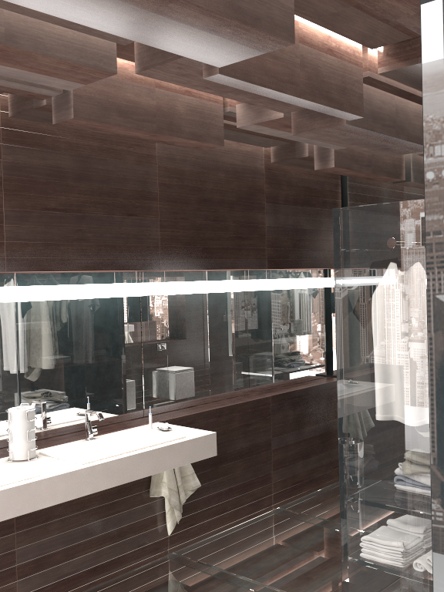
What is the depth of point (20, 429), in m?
3.29
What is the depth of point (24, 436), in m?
3.29
